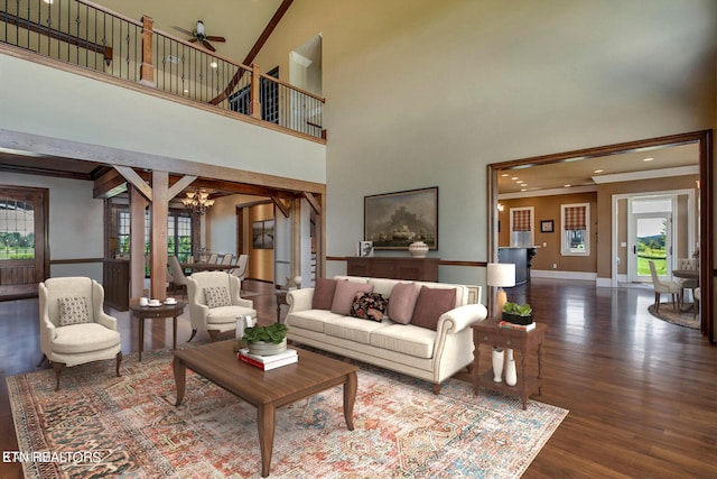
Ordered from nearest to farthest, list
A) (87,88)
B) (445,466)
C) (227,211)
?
(445,466) → (87,88) → (227,211)

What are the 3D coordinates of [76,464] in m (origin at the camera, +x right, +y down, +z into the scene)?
(-1.57, 1.25, 2.03)

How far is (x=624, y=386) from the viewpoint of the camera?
10.2 feet

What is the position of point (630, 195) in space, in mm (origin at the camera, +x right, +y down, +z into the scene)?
(7073, -1138, 9484)

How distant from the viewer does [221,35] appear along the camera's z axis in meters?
9.09

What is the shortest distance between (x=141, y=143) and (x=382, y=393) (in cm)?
489

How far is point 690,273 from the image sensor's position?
5.51 metres

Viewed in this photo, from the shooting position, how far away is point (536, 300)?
7.50 metres

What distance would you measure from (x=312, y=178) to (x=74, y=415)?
5798 mm

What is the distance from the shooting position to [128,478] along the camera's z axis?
1.91m

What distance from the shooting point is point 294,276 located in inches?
351

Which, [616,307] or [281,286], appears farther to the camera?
[281,286]

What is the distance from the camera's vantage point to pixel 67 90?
4691 mm

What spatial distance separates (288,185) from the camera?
7.19 metres

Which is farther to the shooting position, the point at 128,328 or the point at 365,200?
the point at 365,200

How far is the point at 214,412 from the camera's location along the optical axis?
2.66m

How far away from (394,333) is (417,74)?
495cm

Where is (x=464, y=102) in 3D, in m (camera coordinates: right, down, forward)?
(1.69, -2.18, 5.82)

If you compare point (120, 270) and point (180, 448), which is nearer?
point (180, 448)

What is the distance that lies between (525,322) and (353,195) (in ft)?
16.8

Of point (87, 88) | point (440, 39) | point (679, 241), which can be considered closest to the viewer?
point (87, 88)

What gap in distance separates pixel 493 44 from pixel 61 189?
31.5 feet

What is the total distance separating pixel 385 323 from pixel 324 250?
15.0 ft
